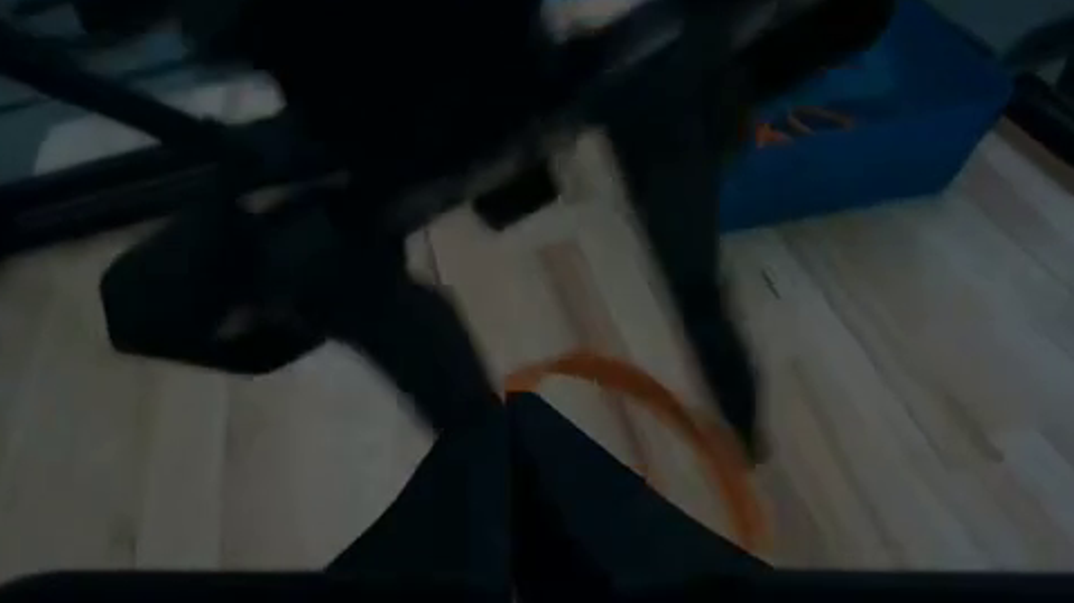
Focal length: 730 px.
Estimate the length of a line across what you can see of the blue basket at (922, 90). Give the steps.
Real span ≈ 15.6 cm
Edge pixels: (762, 225), (977, 46)
Span in the image = sqrt((977 - 762)^2 + (225 - 46)^2) = 280 px
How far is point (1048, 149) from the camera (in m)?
0.444
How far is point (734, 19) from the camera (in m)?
0.138
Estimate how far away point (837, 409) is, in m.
0.357
